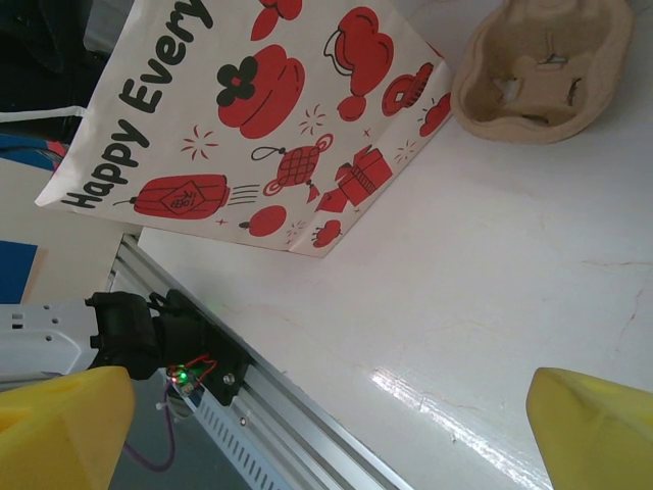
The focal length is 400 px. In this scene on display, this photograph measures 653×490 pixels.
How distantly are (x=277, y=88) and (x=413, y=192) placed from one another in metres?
0.18

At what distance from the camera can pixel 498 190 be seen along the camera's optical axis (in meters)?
0.32

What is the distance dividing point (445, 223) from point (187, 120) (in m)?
0.22

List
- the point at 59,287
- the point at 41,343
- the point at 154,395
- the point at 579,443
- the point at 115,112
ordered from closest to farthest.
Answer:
the point at 579,443, the point at 115,112, the point at 41,343, the point at 154,395, the point at 59,287

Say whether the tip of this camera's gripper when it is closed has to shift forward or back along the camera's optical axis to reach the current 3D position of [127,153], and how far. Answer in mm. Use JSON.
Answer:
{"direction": "forward", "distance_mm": 122}

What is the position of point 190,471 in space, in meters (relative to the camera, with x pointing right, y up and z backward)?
(-0.171, -0.287, -0.506)

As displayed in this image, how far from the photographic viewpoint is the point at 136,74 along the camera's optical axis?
0.622ft

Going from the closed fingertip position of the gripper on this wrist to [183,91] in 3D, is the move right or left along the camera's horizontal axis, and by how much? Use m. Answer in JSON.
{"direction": "left", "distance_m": 0.075}

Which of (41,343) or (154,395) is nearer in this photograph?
(41,343)

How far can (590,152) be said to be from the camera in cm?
28.4

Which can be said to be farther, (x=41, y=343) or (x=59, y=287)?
(x=59, y=287)

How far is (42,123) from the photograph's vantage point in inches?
8.30

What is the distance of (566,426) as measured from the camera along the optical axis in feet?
0.26

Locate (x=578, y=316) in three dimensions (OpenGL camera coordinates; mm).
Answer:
(174, -49, -272)

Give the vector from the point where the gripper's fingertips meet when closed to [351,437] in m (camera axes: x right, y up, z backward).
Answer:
(0.024, -0.144, -0.275)

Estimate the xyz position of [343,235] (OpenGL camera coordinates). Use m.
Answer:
(0.019, 0.010, -0.408)

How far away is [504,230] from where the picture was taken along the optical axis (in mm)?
313

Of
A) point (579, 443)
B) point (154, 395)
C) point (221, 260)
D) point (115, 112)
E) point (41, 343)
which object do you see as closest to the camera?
point (579, 443)

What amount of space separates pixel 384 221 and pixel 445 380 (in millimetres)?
152

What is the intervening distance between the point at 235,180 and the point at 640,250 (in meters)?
0.27

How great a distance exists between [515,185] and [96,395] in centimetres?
31.3

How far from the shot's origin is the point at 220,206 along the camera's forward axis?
11.26 inches

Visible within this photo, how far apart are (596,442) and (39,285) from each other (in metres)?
0.79

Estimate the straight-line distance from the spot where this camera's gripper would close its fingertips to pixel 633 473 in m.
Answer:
0.06

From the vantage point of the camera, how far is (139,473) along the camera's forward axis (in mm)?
566

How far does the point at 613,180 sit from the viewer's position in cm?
27.2

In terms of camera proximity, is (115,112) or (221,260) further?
(221,260)
